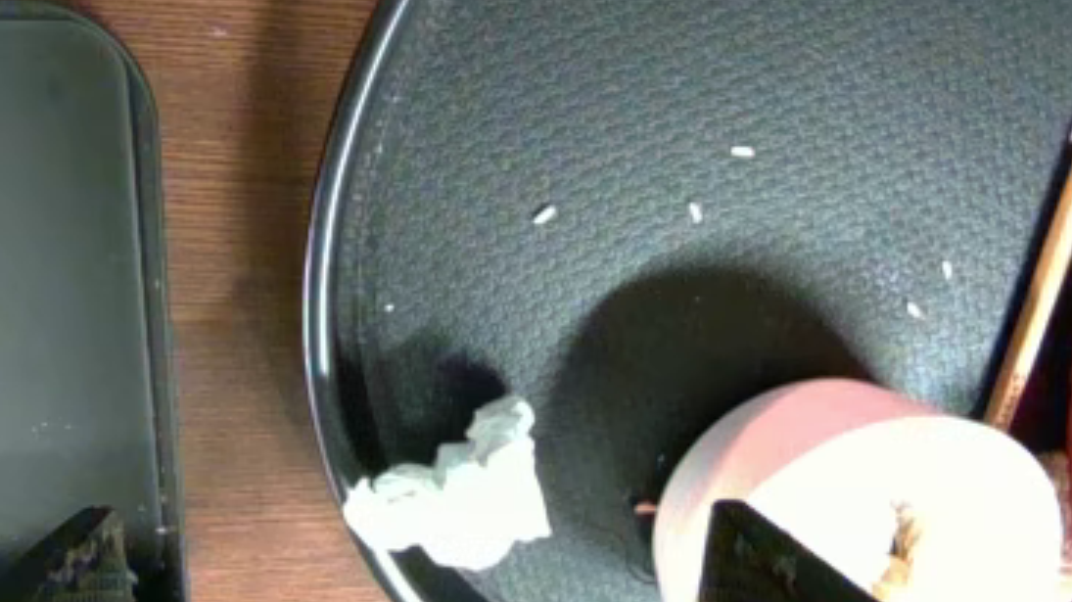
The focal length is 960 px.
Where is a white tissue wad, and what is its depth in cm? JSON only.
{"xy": [462, 506], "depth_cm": 25.8}
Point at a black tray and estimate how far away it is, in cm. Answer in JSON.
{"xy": [632, 27], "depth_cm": 25.0}
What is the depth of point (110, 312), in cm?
25.4
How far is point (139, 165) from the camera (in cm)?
24.2
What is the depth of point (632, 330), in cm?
28.1
